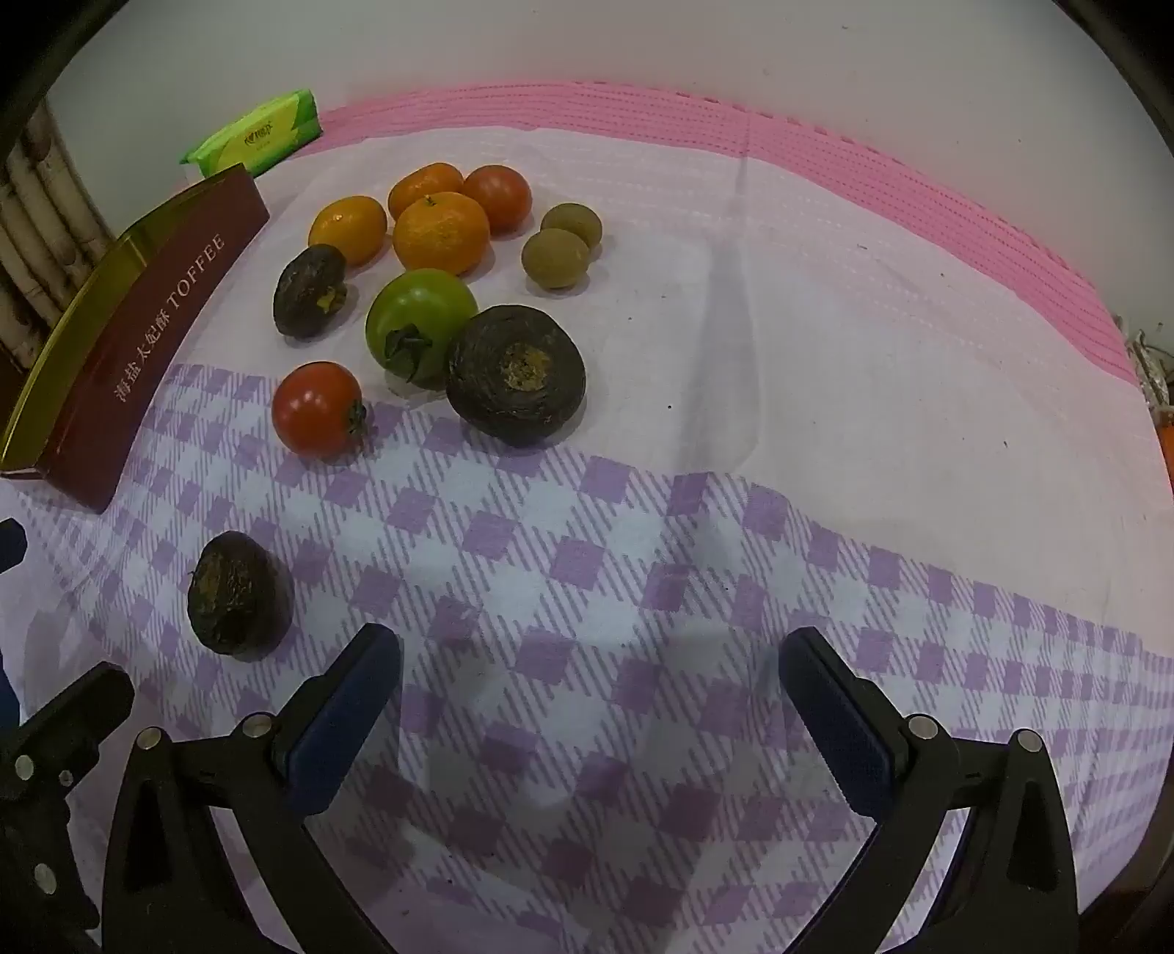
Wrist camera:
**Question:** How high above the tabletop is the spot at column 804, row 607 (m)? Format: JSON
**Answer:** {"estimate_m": 0.000}

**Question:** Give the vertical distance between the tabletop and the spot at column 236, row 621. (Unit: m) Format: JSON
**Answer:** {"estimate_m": 0.017}

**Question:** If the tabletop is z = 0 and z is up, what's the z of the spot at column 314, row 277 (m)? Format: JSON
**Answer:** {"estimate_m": 0.024}

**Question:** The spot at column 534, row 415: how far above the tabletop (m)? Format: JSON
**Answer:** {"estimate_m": 0.015}

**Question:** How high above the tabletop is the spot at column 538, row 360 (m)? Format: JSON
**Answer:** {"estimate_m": 0.021}

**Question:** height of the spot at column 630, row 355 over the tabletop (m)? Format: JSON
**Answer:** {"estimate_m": 0.000}

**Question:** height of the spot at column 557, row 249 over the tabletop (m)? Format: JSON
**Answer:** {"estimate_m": 0.017}

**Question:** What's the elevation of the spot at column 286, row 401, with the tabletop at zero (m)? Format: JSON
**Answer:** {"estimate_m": 0.024}

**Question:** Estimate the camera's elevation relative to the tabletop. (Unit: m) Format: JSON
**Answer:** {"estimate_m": 0.119}

